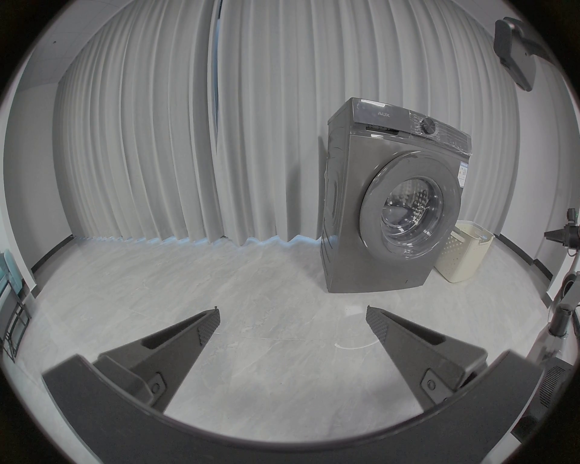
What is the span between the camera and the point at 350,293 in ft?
2.484

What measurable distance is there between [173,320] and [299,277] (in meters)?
0.715

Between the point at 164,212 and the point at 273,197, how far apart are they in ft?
3.203

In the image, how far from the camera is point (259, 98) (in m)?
0.761

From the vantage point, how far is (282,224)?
3.783 feet

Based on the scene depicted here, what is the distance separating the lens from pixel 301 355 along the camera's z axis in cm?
50.3

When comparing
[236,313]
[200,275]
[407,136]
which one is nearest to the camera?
[407,136]

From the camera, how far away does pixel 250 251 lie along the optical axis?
113.4 centimetres

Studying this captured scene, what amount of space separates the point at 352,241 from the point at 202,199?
3.325 ft

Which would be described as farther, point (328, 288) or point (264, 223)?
point (264, 223)

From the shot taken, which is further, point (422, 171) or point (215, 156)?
point (215, 156)

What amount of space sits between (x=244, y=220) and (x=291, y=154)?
0.591m

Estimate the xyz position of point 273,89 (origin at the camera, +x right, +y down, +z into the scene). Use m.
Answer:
(-0.092, -0.843, 0.733)

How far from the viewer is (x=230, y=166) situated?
932mm

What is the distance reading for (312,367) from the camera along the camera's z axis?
0.456 metres

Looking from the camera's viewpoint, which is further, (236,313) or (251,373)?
(236,313)

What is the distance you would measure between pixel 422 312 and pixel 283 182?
1.103 meters

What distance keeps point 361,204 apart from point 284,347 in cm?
62.5

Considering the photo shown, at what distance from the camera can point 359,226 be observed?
54.6 centimetres

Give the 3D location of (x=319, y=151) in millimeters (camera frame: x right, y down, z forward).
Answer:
(187, -498, 909)

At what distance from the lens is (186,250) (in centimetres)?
113.2

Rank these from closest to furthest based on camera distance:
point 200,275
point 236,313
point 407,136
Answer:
point 407,136 < point 236,313 < point 200,275

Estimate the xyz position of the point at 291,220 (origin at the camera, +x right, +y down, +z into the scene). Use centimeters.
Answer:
(1.6, -7.9, 114.0)
